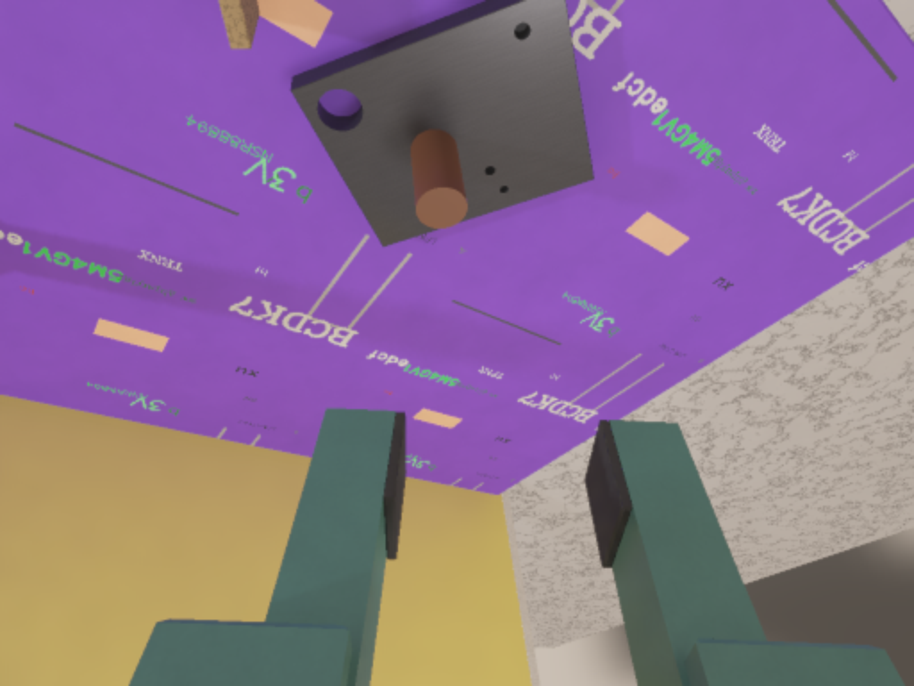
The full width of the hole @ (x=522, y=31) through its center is 1.0 centimetres.
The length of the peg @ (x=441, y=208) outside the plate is 6.4 centimetres.
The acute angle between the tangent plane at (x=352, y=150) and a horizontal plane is 0°.
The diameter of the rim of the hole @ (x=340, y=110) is 3.0 centimetres.
